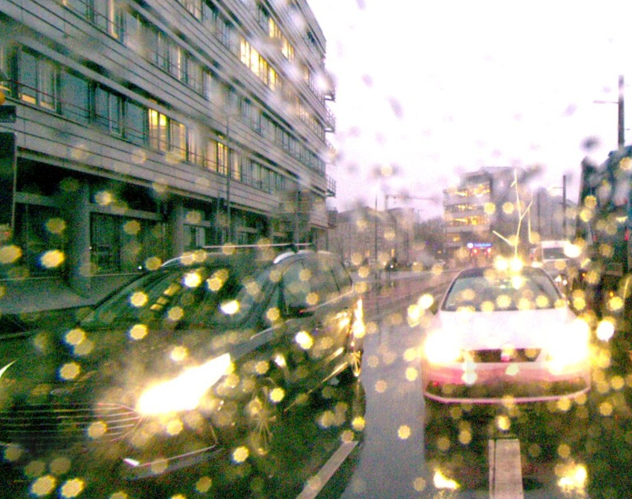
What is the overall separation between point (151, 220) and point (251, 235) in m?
12.1

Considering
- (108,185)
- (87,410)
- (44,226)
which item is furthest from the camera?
(108,185)

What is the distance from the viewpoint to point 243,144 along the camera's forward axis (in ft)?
102

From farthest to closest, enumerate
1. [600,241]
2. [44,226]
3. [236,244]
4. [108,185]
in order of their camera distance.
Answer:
1. [236,244]
2. [108,185]
3. [44,226]
4. [600,241]

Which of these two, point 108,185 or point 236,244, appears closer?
point 108,185

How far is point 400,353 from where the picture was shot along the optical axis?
944cm

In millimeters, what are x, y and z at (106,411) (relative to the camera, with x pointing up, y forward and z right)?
(-993, 3764, -1183)

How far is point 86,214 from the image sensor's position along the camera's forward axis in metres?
19.9

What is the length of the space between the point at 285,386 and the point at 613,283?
500 cm

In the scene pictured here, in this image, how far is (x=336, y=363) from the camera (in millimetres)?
6417

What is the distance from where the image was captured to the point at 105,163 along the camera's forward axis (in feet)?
65.5

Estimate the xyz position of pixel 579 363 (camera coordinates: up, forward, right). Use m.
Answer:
(-1.14, 4.72, 2.57)

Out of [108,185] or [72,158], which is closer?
[72,158]

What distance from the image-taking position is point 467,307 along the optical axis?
25.9 feet

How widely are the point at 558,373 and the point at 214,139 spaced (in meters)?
24.7

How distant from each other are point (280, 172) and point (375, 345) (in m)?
27.6

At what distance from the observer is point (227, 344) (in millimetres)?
4620

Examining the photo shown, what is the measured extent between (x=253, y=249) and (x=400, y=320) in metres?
23.5

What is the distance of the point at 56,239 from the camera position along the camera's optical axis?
66.0 feet

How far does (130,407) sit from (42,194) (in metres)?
17.2

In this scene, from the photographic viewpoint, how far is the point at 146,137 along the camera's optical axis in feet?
72.6

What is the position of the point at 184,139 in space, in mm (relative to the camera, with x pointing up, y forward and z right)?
(4580, 25211, -5037)

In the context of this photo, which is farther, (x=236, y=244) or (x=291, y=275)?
(x=236, y=244)
